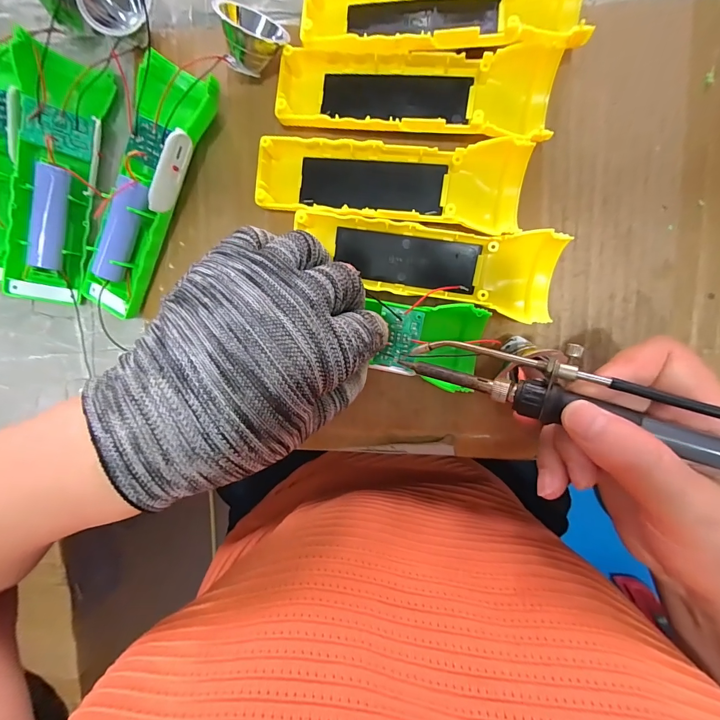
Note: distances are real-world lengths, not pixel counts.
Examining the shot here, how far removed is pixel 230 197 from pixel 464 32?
0.171 metres

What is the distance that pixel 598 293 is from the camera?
23.9cm

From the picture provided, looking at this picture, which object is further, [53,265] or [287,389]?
[53,265]

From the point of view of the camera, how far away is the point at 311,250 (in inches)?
6.80

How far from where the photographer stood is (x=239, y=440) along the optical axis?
0.143 m

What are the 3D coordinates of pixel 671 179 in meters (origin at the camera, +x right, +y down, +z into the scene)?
(0.192, -0.111, 0.228)

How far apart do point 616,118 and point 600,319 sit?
12.3 centimetres

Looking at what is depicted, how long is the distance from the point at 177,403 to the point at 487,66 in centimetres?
24.4

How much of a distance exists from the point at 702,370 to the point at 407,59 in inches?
8.99

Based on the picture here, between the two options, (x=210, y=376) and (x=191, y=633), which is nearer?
(x=210, y=376)

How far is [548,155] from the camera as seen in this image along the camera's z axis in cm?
23.4

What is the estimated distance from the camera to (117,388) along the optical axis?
0.151 metres

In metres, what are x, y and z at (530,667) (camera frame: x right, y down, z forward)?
(0.078, 0.139, 0.168)

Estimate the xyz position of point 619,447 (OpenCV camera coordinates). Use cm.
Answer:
(11.0, 3.7, 15.7)

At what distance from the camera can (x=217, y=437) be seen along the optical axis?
0.141m

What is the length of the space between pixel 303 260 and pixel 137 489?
11.8 centimetres

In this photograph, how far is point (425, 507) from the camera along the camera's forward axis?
0.843ft

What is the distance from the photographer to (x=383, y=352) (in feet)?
0.748

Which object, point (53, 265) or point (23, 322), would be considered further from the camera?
point (23, 322)

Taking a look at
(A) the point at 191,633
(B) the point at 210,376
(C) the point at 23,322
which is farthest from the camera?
(C) the point at 23,322

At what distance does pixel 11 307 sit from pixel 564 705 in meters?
0.412

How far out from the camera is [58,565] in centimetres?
39.8

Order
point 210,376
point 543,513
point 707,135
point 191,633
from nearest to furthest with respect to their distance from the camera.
point 210,376 → point 191,633 → point 707,135 → point 543,513
